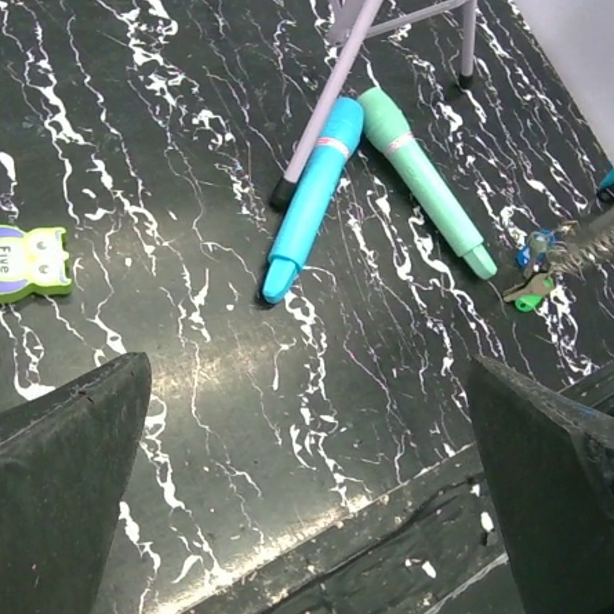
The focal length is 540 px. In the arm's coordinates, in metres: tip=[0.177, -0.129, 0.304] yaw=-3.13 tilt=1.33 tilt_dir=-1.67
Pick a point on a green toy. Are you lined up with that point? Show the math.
Green toy: pixel (13, 262)
Spot straight below the gripper: (149, 478)
Gap right in the image ≈ -0.117 m
Gap up in the image ≈ 0.138 m
Image right, in the arm's axes = (cos(yaw), sin(yaw)) = (cos(-3.13), sin(-3.13)) = (-1.000, -0.012)
Image up, in the arm's axes = (-sin(yaw), cos(yaw)) = (0.012, -1.000)
Move = gap right * image right + gap up * image up = -0.117 * (-1.000, -0.012) + 0.138 * (0.012, -1.000) = (0.119, -0.137) m
New position = tip + move = (0.177, -0.129) + (0.119, -0.137) = (0.296, -0.266) m
Length of the move = sqrt(0.119^2 + (-0.137)^2) = 0.181 m
Lined up (within 0.02 m)? 0.181 >= 0.02, so no
